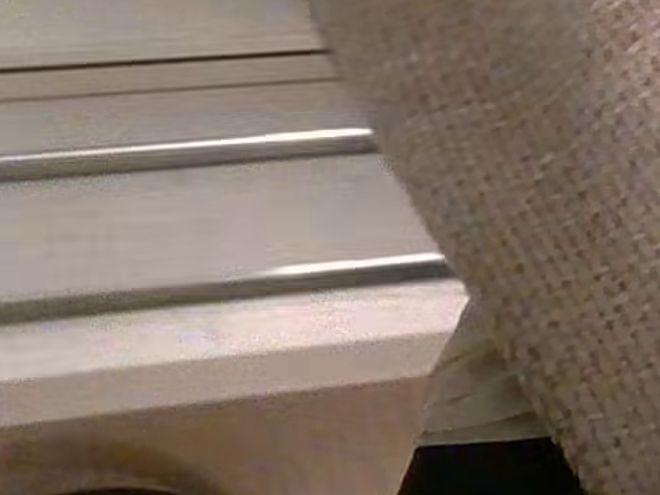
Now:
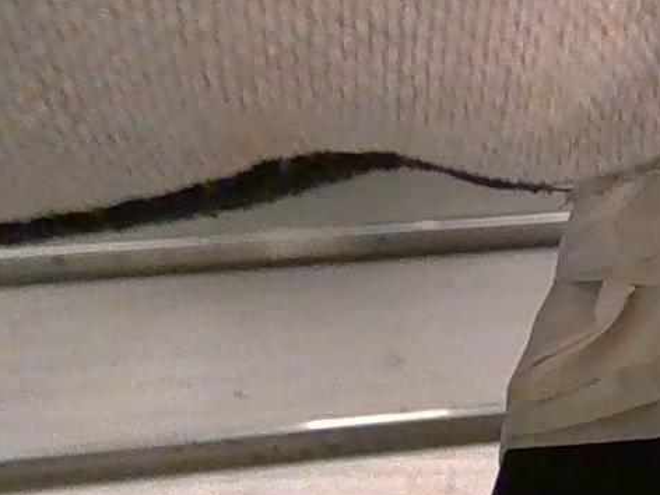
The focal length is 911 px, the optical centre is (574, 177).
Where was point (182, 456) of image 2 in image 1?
[436, 274]
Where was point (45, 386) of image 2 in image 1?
[345, 229]
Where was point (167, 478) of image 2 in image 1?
[427, 289]
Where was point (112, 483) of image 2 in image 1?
[393, 292]
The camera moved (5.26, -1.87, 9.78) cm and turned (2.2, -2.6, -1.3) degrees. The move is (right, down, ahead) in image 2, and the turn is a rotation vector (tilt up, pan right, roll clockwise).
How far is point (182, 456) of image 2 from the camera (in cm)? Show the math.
In image 1: (436, 274)
Lens distortion: small
With the camera's turn undone = (436, 274) rotated by (-2.2, 2.6, 1.3) degrees = (475, 306)
Parallax in x = 475 - 182 = 293 px
Pixels from centre = 475 - 574 = -99 px
Depth = (focal length * move right - pixels from centre * move ahead) / parallax = (911 * 5.26 - (-99) * 9.78) / 293 = (4791.86 - (-968.22)) / 293 = 5760.08 / 293 = 19.7 cm
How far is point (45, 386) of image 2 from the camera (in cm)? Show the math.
In image 1: (345, 229)
Lens distortion: small
With the camera's turn undone = (345, 229) rotated by (-2.2, 2.6, 1.3) degrees = (386, 259)
Parallax in x = 386 - 45 = 341 px
Pixels from centre = 386 - 574 = -188 px
Depth = (focal length * move right - pixels from centre * move ahead) / parallax = (911 * 5.26 - (-188) * 9.78) / 341 = (4791.86 - (-1838.64)) / 341 = 6630.5 / 341 = 19.4 cm
